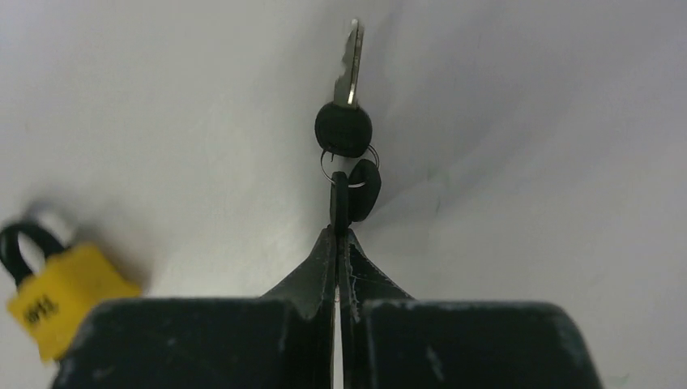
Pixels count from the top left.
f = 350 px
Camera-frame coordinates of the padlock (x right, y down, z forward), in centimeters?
[-11.2, 3.7, 14.9]
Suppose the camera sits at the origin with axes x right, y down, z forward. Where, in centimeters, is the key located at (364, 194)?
[0.9, 0.0, 14.5]
